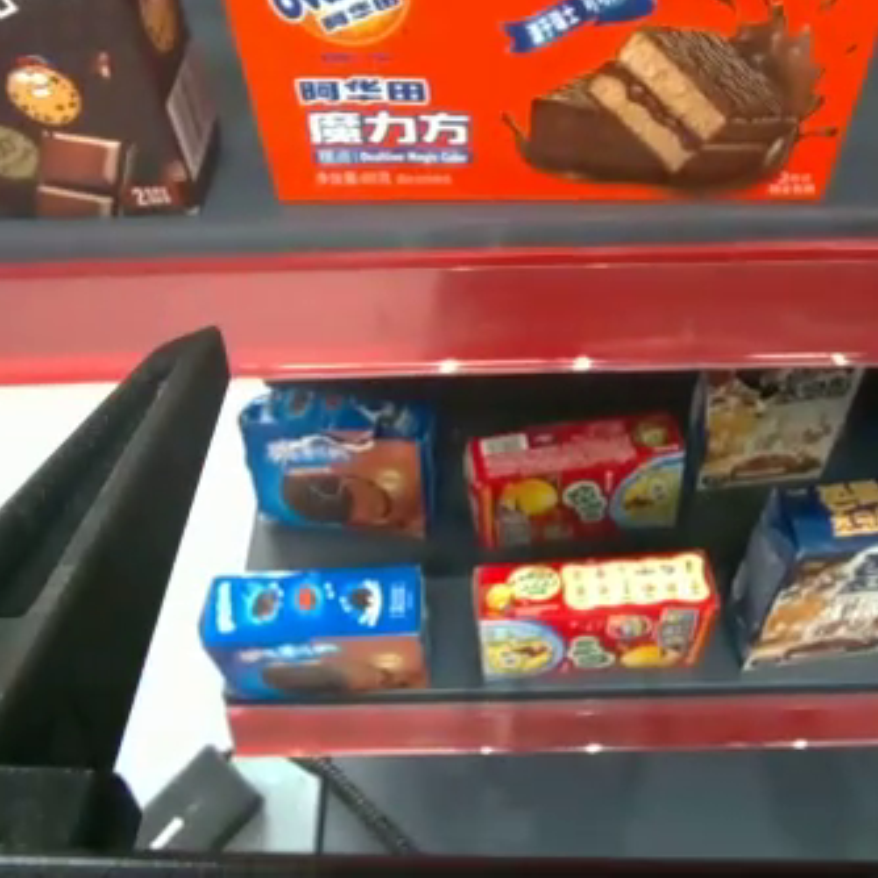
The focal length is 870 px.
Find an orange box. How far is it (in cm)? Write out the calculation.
Pixel: (508, 64)
Opposite edges: (245, 65), (866, 65)
Size in the image = 866 - 245 = 621 px
Physical size: about 15.7 cm
Distance from the camera = focal length * physical size / size in the image = 870 * 15.7 / 621 = 22.0 cm
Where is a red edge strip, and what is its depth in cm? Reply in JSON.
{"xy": [876, 718], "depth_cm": 54.2}
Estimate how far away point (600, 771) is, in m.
0.77
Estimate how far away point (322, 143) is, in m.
0.23
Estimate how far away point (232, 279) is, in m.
0.23
